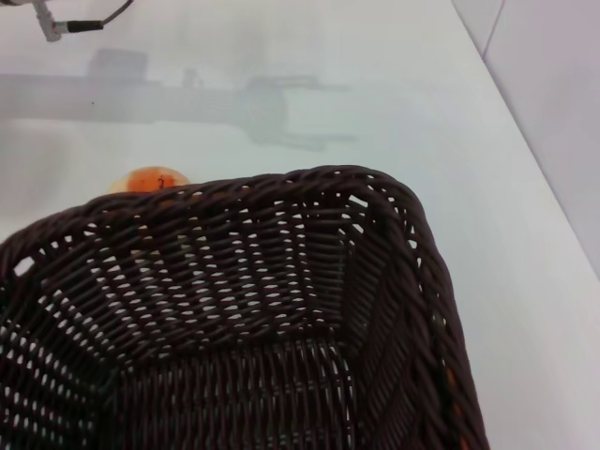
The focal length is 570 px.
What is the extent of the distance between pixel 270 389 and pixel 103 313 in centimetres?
11.6

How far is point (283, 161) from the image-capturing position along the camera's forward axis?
52.5 cm

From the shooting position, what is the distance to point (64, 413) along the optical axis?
33.3cm

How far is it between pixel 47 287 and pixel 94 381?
0.08m

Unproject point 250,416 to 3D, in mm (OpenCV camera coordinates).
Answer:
(-35, 120, 358)

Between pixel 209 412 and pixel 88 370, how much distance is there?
0.260 feet

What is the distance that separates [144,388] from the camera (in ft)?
1.21

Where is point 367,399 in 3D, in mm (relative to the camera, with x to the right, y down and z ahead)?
(38, 107, 350)

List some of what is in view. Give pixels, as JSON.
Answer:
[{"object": "empty basket", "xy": [234, 309]}]

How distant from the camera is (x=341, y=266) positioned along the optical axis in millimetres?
356

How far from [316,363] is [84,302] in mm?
153

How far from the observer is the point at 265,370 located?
380 mm

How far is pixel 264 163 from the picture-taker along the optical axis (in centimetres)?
52.3

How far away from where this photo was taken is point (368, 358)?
347 millimetres

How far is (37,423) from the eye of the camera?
1.026ft
